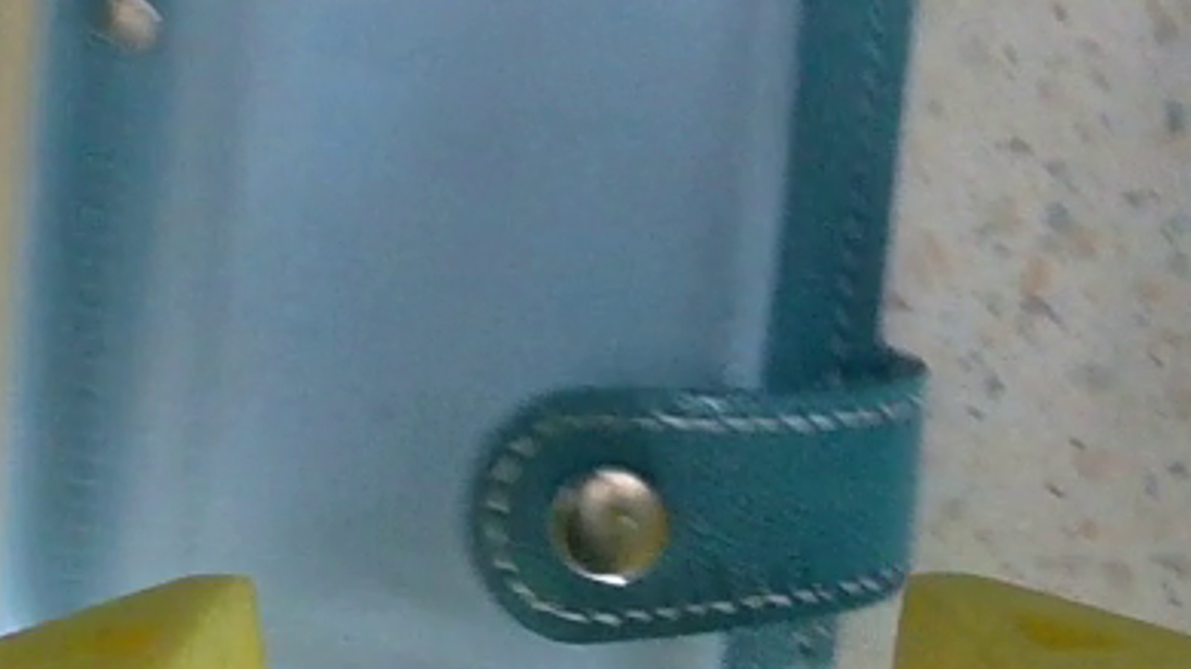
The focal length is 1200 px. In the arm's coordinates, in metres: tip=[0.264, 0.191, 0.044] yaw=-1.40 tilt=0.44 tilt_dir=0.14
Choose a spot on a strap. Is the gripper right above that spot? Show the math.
Strap: at (694, 517)
Going straight down, the gripper lands at: (574, 564)
Offset right in the image ≈ 0.012 m
Offset up in the image ≈ 0.003 m
Image right, in the arm's axes = (cos(yaw), sin(yaw)) = (cos(-1.40), sin(-1.40)) = (0.170, -0.985)
Image up, in the arm's axes = (-sin(yaw), cos(yaw)) = (0.985, 0.170)
Move = offset right * image right + offset up * image up = 0.012 * (0.170, -0.985) + 0.003 * (0.985, 0.170) = (0.005, -0.011) m
Goal = tip + move = (0.264, 0.191) + (0.005, -0.011) = (0.269, 0.180) m
Distance to move = sqrt(0.005^2 + (-0.011)^2) = 0.012 m
Lined up (within 0.02 m)? 0.012 < 0.02, so yes
